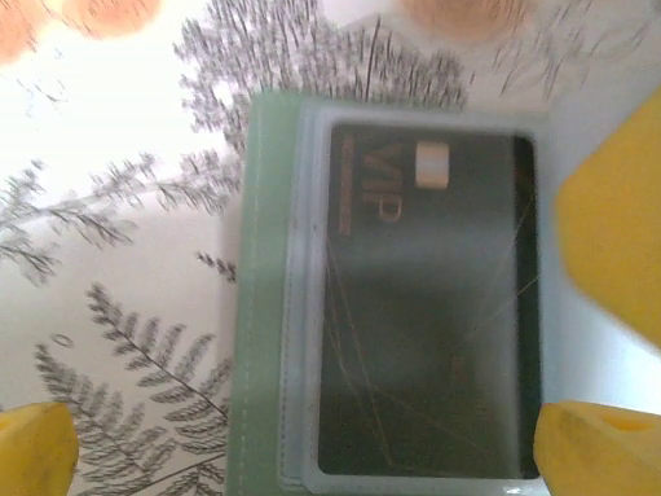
- Guess how far the card holder at pixel (265, 316) is from the lens.
- 12.3 cm
- how far is pixel (88, 334) from the card holder at pixel (265, 316) in real life
- 4.7 cm
- Taking 30 cm as the threshold, is pixel (144, 276) beyond it from the camera? Yes or no?
- No
- Between pixel (545, 477) and pixel (336, 223), which is nearer the lens?
- Pixel (545, 477)
- what is distance between pixel (545, 477) and pixel (130, 371)
- 9.7 cm
- Give the depth of pixel (525, 351) relative to the camera.
- 12.4 cm
- the camera and pixel (130, 371) less than 30 cm apart? Yes or no?
- Yes
- Find the depth of pixel (139, 248).
- 13.3 cm
